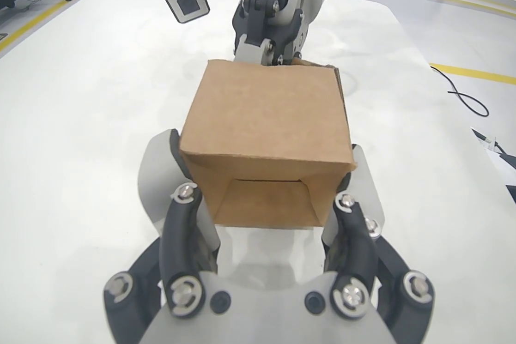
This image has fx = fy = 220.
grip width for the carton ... 7.5 centimetres.
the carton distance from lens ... 11.0 centimetres.
